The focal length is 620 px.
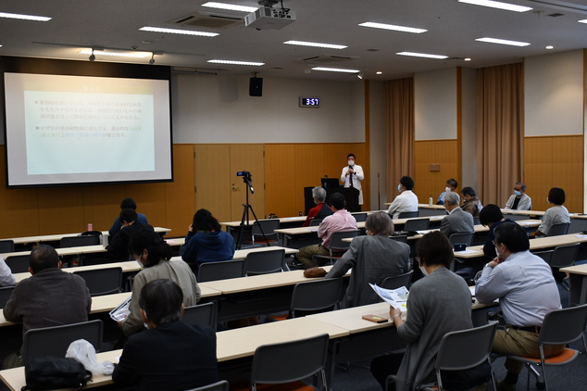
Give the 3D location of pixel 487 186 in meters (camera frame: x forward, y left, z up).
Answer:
(13.82, -4.33, 0.20)

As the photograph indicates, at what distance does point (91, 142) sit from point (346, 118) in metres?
6.93

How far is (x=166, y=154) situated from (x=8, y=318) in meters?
8.96

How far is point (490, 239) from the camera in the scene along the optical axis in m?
6.17

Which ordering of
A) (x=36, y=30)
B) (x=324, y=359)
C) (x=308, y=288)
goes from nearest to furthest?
1. (x=324, y=359)
2. (x=308, y=288)
3. (x=36, y=30)

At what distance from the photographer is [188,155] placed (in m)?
13.8

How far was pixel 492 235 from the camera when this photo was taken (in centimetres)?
618

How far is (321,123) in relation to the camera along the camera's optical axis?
621 inches

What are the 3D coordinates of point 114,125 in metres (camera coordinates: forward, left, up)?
(12.01, 3.46, 1.35)

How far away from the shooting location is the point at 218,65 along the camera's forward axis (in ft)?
42.4

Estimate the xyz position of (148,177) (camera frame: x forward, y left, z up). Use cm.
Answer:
(1258, 293, 37)

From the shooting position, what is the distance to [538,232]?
27.1 feet

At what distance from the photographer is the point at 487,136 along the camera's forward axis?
13.8m

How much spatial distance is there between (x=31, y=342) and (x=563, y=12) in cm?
786

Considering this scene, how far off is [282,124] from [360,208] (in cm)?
288

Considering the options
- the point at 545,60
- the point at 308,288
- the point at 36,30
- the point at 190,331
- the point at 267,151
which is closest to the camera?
the point at 190,331

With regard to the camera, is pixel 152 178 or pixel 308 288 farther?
pixel 152 178

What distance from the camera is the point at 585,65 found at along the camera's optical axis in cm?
1158

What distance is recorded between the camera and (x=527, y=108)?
12.6 metres

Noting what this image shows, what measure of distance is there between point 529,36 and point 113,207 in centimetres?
850

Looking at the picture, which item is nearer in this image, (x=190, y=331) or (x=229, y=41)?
(x=190, y=331)

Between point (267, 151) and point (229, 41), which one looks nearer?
point (229, 41)

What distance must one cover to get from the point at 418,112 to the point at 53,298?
11.9 meters
